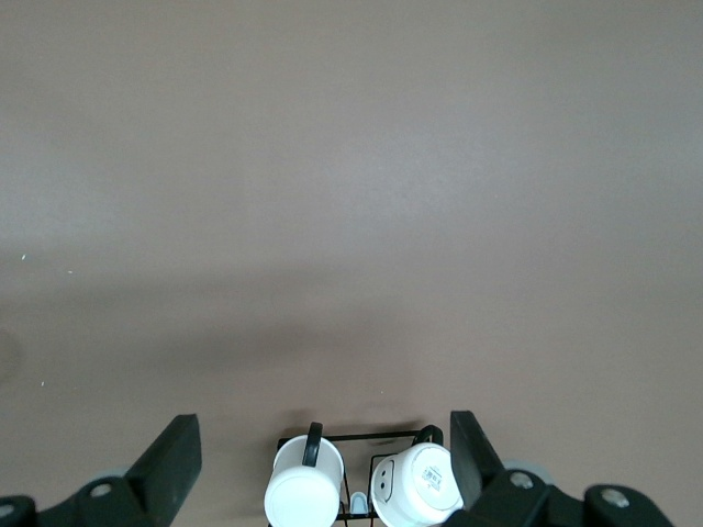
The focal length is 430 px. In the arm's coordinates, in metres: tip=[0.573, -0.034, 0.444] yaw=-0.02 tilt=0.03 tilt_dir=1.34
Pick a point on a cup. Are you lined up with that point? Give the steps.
Cup: pixel (301, 499)
Spot straight below the gripper: (342, 278)
Gap right in the picture ≈ -0.048 m
Gap up in the picture ≈ -0.229 m
Picture right, in the arm's axes = (cos(yaw), sin(yaw)) = (cos(-0.02), sin(-0.02)) = (1.000, -0.020)
Picture up, in the arm's axes = (-sin(yaw), cos(yaw)) = (0.020, 1.000)
Move = gap right × picture right + gap up × picture up = -0.048 × (1.000, -0.020) + (-0.229) × (0.020, 1.000) = (-0.053, -0.228) m
New position = tip + move = (0.573, -0.034) + (-0.053, -0.228) = (0.520, -0.262) m
Length of the move = √((-0.053)² + (-0.228)²) = 0.234 m
Lined up (within 0.02 m)? 0.234 ≥ 0.02, so no
